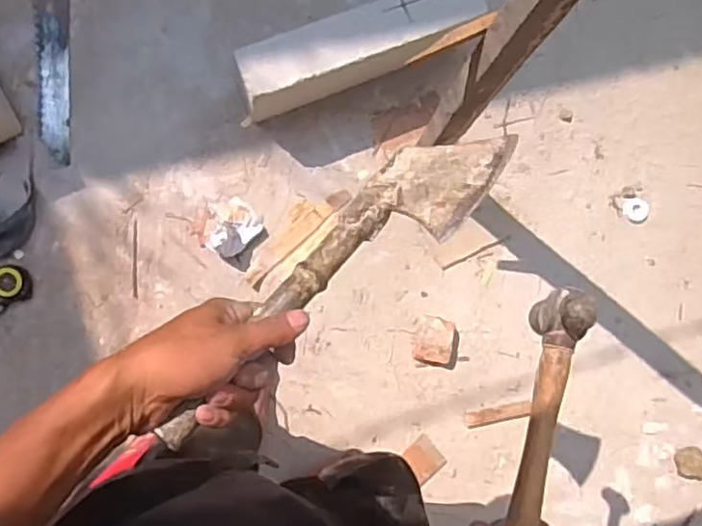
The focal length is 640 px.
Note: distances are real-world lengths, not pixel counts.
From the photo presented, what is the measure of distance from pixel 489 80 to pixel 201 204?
2.238 ft

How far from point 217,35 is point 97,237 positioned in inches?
19.27

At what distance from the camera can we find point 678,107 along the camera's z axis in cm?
145.2

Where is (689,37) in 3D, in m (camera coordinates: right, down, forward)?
(0.768, -0.513, 1.463)

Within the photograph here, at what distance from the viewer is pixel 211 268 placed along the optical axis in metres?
1.333

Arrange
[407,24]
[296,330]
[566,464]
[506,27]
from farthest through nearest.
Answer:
[566,464] > [407,24] > [506,27] > [296,330]

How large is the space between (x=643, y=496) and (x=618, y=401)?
20.9cm

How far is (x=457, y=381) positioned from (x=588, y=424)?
12.03 inches

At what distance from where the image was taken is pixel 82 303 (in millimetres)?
1283

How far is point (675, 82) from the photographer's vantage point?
1.458 metres

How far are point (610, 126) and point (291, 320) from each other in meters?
1.208

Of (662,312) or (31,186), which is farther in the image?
(662,312)

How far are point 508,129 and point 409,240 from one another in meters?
0.331

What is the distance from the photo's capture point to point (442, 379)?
137.2cm

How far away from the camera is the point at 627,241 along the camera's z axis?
1418 mm

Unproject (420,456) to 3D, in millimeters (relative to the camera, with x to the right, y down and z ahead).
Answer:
(146, 405, 1346)

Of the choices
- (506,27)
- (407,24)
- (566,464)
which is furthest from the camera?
(566,464)

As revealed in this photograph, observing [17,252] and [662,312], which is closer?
[17,252]

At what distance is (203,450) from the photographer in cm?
59.3

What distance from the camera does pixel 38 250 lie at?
1.274m

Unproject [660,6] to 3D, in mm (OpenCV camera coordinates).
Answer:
(693, -577, 1448)

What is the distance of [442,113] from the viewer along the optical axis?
1.106m

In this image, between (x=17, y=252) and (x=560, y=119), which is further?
(x=560, y=119)
